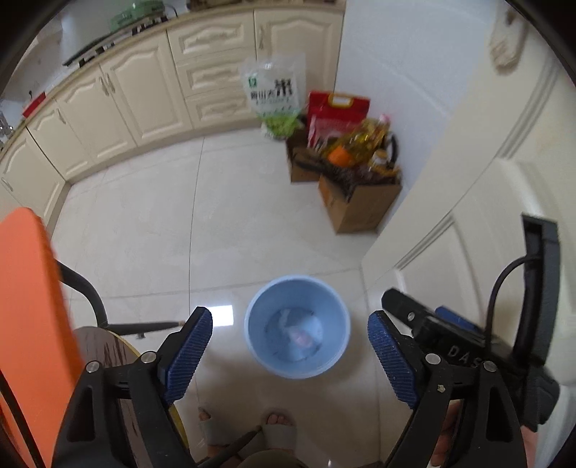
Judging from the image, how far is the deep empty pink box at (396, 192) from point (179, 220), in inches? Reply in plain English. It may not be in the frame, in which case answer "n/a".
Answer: n/a
Tell me the distance from the viewpoint to the kitchen floor at (151, 230). Give it in inches. Reply in plain English. It may not be in the frame, in which case answer "n/a".
Answer: The z-distance from the camera to the kitchen floor at (151, 230) is 35.0 in.
Does this frame include the cream cabinets?
Answer: Yes
Distance of point (172, 148) from the lens, in inches? Reply in plain English.
Answer: Measured from the camera, point (172, 148) is 43.6 in away.
